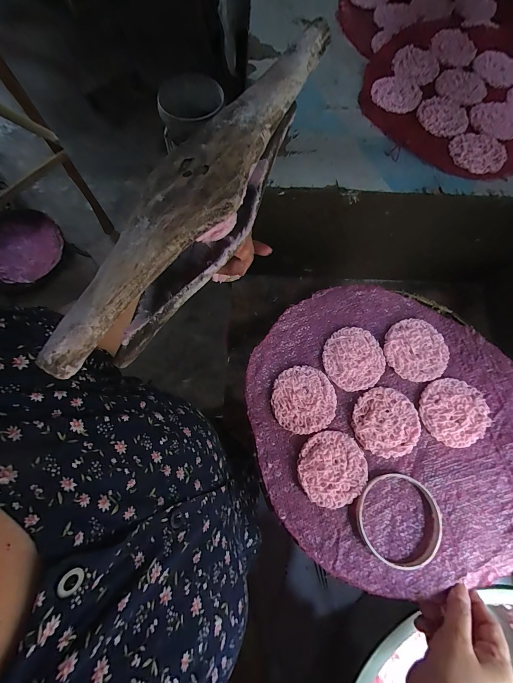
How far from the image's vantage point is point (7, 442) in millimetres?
175

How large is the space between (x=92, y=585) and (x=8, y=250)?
1790 mm

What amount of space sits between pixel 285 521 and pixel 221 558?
0.082 m

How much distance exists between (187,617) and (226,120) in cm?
35.7

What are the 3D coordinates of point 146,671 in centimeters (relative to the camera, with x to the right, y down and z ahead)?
(-6.8, 20.2, 18.4)

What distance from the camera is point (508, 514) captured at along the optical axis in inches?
13.05

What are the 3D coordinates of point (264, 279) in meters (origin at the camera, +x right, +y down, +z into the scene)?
(0.017, -0.135, 0.649)

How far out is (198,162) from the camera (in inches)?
7.86

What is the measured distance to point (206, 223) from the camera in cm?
19.7

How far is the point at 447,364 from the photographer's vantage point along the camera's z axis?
1.253 feet

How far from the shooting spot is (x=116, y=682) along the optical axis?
0.171m

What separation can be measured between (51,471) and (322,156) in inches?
19.95

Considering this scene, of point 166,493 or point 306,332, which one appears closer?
point 166,493

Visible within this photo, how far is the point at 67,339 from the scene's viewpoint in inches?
7.12

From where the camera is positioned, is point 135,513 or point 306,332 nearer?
point 135,513

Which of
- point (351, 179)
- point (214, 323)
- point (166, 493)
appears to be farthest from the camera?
point (214, 323)

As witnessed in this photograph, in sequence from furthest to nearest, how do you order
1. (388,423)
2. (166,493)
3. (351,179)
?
(351,179) > (388,423) > (166,493)

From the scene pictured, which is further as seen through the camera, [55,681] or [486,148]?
[486,148]

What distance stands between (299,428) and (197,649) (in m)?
0.206

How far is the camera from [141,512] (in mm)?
226

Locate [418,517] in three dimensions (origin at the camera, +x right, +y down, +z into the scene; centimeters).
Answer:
(17.9, 19.6, 33.3)

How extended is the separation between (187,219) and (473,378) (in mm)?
390

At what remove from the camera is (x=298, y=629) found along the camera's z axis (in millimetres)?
464
